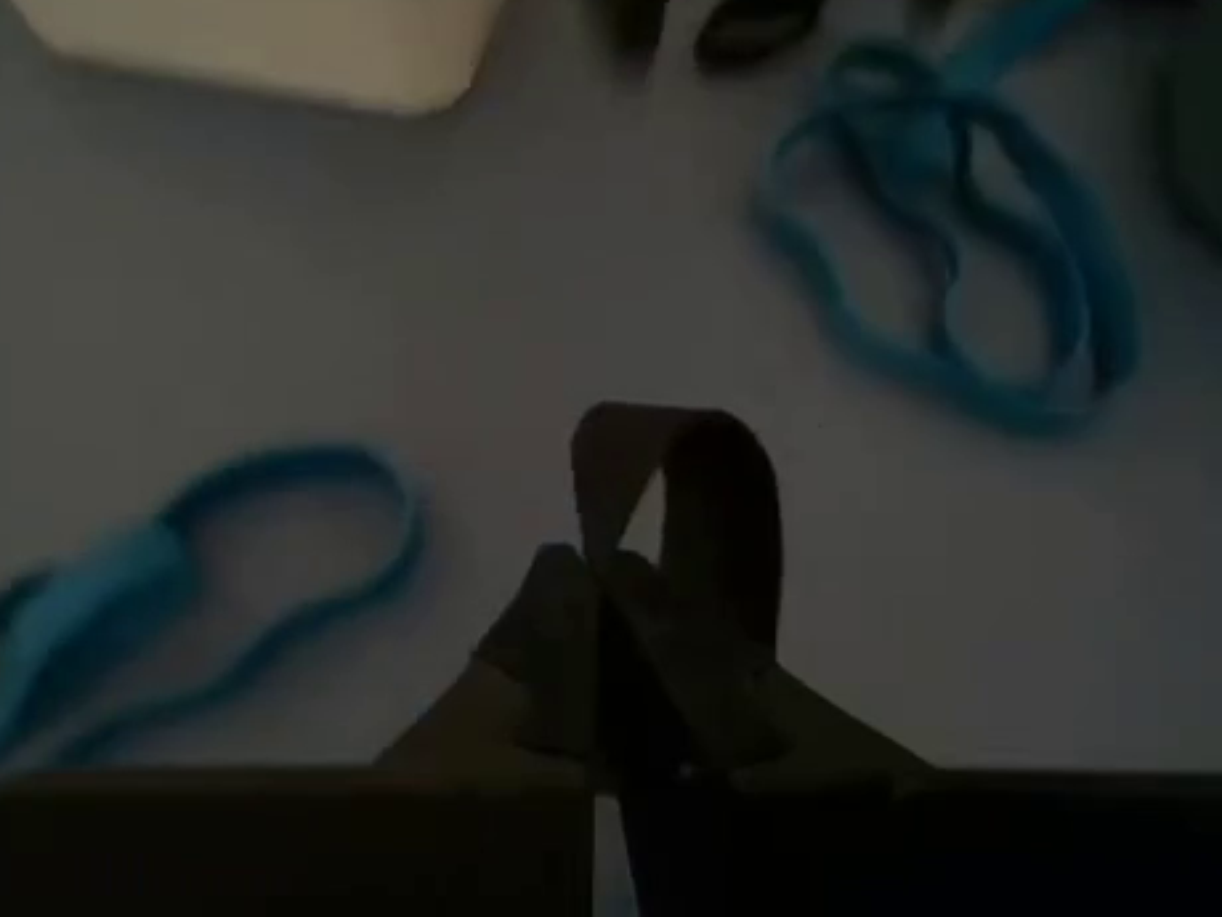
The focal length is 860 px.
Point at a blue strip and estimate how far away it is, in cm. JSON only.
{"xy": [901, 115], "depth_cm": 28.6}
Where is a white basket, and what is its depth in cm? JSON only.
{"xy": [341, 30], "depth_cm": 28.3}
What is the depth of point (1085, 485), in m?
0.248
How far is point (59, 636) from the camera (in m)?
0.202
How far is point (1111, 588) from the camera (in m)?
0.233
